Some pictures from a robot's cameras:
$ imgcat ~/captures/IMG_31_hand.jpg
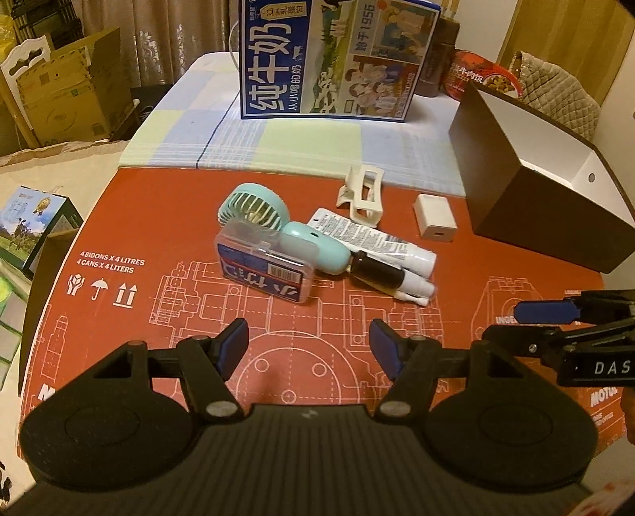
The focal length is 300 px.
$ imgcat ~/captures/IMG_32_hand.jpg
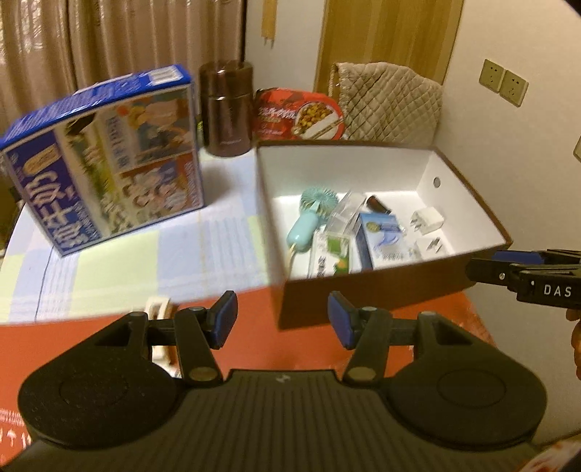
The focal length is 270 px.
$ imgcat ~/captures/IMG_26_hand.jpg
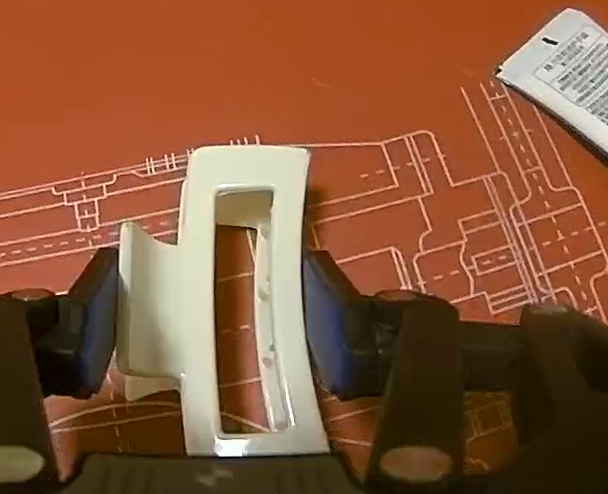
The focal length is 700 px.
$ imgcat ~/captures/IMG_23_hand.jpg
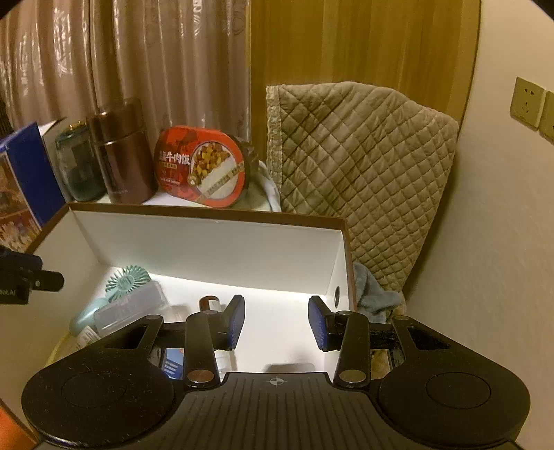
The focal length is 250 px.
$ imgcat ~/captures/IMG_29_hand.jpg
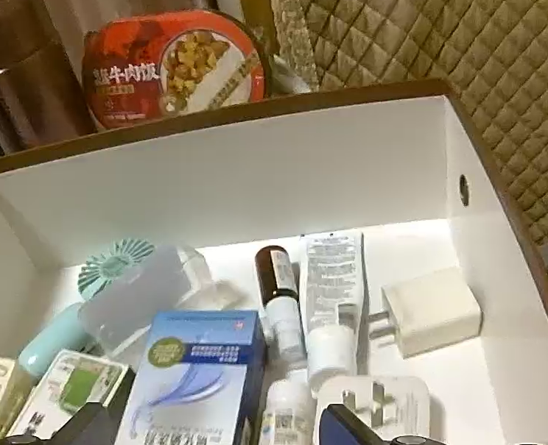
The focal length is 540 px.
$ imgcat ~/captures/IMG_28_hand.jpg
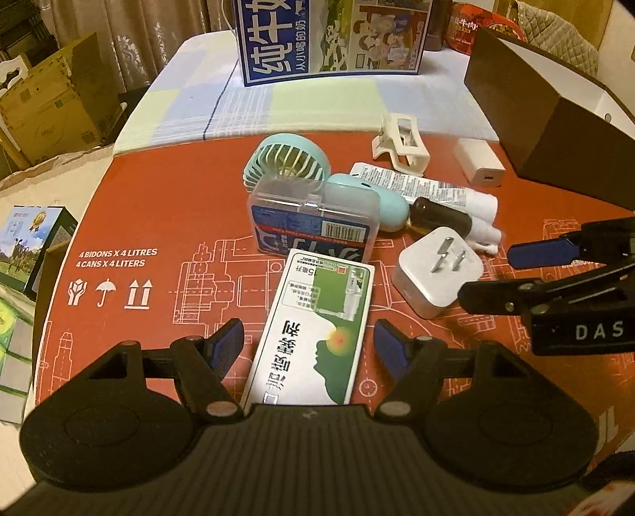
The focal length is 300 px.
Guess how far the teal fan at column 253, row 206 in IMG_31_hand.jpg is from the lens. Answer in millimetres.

252 millimetres

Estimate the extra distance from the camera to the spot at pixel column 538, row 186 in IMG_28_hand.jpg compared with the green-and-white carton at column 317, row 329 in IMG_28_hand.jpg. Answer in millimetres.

113 millimetres

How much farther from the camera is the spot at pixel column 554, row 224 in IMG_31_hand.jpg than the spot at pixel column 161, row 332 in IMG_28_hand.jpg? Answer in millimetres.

96 millimetres

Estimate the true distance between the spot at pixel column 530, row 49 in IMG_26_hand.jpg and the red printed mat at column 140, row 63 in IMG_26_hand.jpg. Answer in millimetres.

130 millimetres

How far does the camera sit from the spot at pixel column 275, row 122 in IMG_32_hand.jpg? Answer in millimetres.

570 millimetres

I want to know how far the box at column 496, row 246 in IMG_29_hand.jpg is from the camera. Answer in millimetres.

270 millimetres

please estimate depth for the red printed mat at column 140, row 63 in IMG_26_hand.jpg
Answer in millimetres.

219 millimetres

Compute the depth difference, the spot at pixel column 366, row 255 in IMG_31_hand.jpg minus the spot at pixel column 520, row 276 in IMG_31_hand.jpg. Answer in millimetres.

-46 millimetres

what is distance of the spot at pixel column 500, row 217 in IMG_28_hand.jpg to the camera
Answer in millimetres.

247 millimetres

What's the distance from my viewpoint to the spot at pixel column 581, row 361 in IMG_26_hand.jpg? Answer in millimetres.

92 millimetres

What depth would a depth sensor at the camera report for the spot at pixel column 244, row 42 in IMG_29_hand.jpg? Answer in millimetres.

485 millimetres

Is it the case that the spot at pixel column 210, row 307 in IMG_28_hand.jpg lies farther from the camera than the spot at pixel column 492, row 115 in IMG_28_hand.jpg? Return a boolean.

false

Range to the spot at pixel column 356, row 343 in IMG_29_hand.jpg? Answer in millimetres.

316 millimetres

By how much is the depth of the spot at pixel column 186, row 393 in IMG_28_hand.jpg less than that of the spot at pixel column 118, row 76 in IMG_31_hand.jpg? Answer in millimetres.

768 millimetres

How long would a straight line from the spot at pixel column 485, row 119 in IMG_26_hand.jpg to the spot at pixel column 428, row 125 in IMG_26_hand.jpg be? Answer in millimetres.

19 millimetres

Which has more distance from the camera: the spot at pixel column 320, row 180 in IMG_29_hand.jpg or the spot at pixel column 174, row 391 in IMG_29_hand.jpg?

the spot at pixel column 320, row 180 in IMG_29_hand.jpg

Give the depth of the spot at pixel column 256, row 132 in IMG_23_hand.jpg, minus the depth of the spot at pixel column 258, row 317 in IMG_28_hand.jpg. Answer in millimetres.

292 millimetres

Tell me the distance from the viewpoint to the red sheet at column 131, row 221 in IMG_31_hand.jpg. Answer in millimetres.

300 millimetres

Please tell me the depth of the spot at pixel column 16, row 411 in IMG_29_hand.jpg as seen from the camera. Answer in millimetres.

301 millimetres

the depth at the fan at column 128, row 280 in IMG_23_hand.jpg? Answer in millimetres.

273 millimetres

